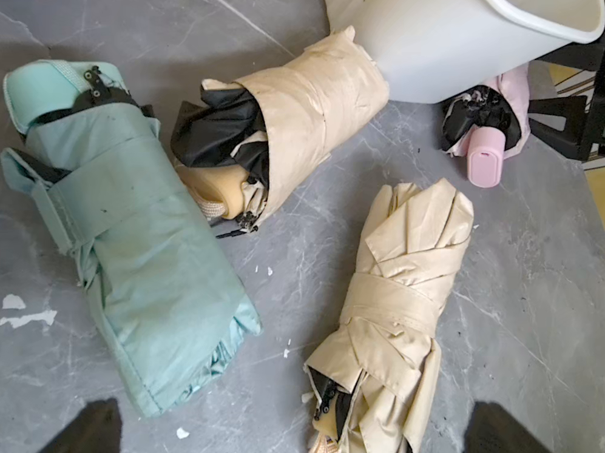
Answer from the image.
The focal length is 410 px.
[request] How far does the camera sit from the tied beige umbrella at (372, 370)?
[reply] approximately 234 mm
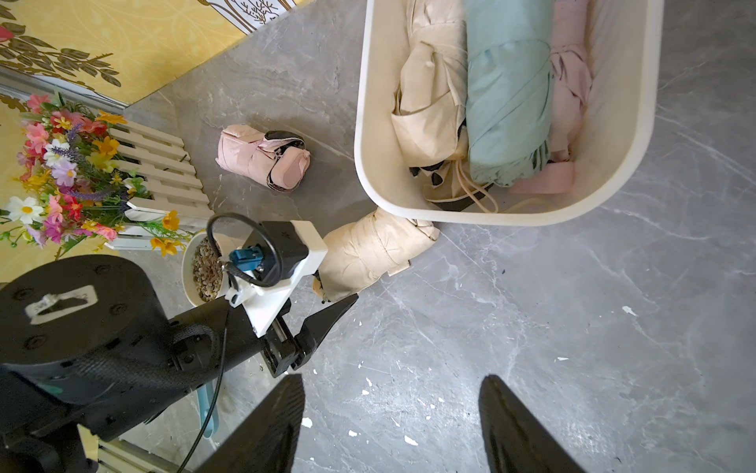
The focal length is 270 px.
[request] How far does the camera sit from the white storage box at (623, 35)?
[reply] approximately 155 mm
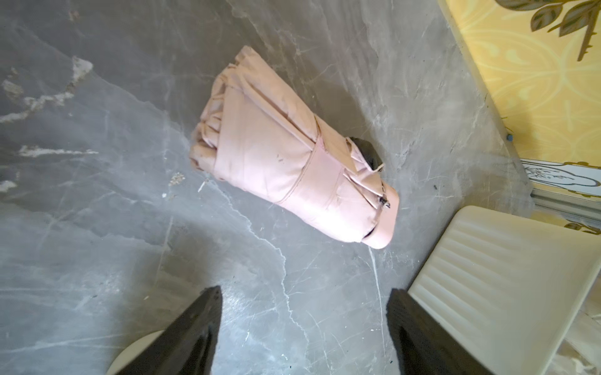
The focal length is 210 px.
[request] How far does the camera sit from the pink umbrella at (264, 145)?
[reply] approximately 113 mm
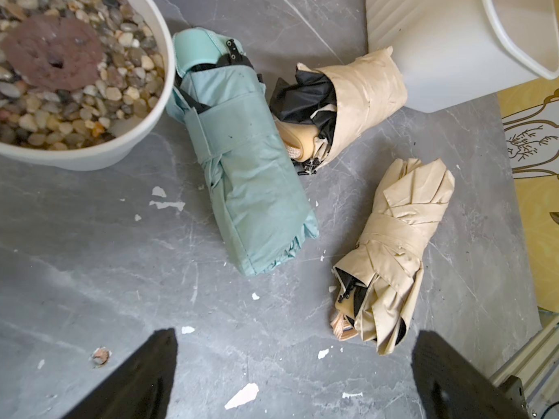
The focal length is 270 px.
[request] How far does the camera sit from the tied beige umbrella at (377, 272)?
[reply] approximately 239 mm
